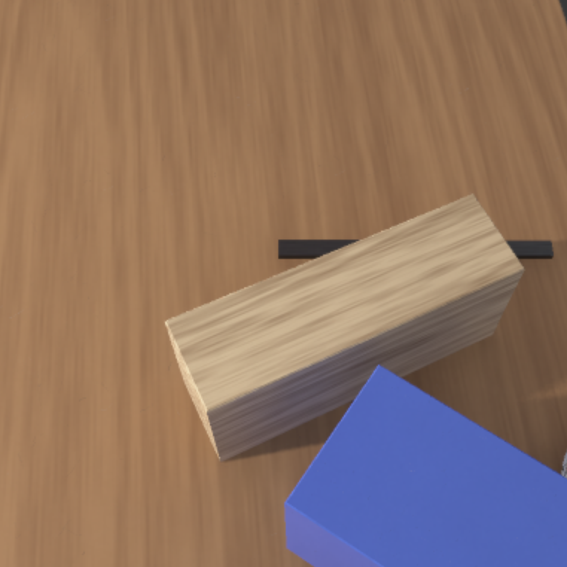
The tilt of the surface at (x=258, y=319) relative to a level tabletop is 0 deg.
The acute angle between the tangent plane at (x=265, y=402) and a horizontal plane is 90 deg.
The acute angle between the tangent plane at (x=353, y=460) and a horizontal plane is 0 deg.
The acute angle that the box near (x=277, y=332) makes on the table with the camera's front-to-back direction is 66 deg.
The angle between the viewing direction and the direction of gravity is 29 deg.
